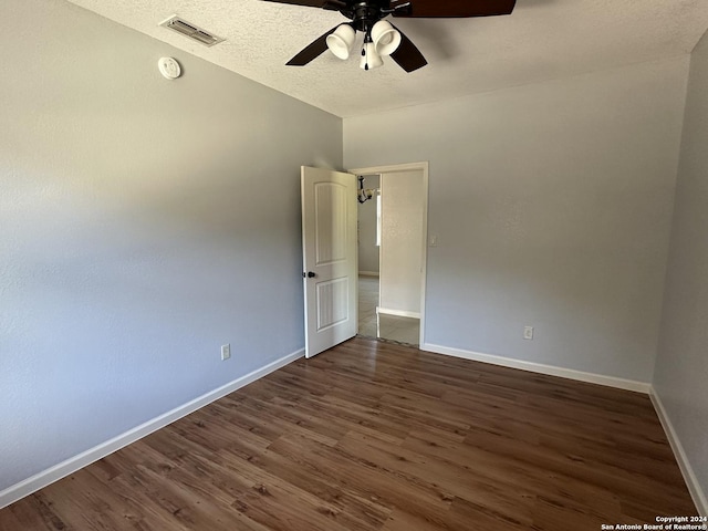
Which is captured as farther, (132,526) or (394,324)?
(394,324)

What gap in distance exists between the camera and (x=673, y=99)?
2.49 metres

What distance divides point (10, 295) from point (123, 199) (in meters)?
0.75

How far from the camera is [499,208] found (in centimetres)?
319

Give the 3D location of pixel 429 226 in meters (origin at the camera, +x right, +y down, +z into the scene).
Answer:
(0.80, -0.42, 3.56)

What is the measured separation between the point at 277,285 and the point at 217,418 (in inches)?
48.5

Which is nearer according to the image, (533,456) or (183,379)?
(533,456)

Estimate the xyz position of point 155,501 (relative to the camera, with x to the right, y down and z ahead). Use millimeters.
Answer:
(-1034, 1230, 1749)

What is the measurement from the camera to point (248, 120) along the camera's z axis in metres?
2.84

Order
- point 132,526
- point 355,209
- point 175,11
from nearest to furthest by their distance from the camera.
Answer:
point 132,526 < point 175,11 < point 355,209

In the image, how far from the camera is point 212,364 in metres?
2.71

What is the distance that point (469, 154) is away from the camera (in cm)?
328

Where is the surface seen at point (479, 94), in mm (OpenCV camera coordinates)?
(1186, -1614, 3172)

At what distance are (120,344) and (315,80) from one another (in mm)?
2483

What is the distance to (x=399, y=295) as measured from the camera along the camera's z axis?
5398 millimetres

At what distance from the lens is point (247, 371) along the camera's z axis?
3006 millimetres

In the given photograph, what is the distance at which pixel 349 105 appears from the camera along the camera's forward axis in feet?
11.5

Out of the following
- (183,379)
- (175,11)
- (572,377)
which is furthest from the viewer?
(572,377)

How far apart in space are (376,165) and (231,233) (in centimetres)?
188

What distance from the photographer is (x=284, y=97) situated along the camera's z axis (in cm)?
317

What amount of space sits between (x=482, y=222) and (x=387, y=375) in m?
1.73

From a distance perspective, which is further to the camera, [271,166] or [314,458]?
[271,166]

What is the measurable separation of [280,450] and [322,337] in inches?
62.4
